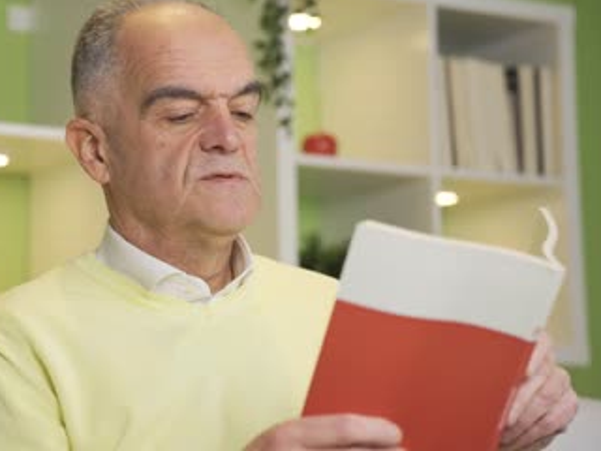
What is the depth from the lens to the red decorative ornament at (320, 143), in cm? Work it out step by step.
Edge pixels: (302, 144), (338, 147)
Actual size parallel to the image plane: about 8.9 cm
Size in pixels = sqrt((338 - 302)^2 + (147 - 144)^2) = 36 px
Focal length: about 1390 px
Distance from the camera = focal length * actual size / size in pixels = 1390 * 8.9 / 36 = 343.6 cm
